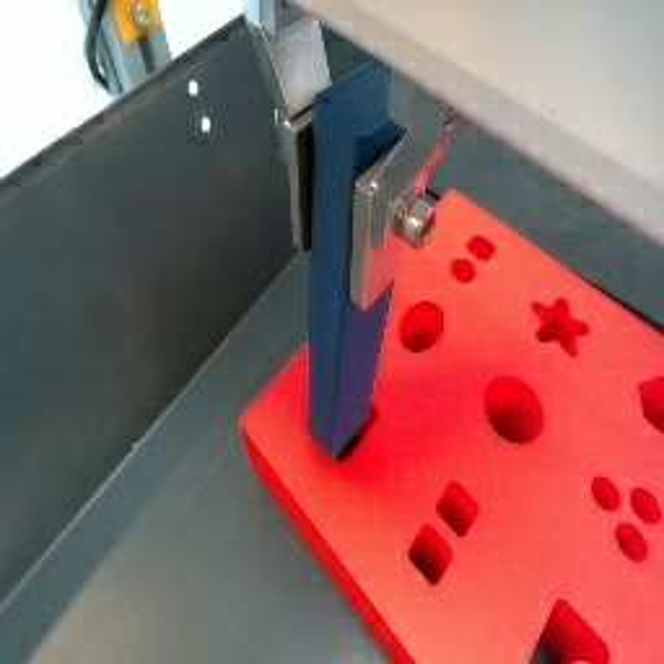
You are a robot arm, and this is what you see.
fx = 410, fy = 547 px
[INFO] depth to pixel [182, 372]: 30.8 cm
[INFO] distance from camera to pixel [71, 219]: 22.9 cm
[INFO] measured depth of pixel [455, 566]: 20.5 cm
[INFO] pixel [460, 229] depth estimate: 31.8 cm
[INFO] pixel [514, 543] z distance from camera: 21.0 cm
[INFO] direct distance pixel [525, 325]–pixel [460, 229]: 7.8 cm
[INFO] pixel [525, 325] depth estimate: 27.4 cm
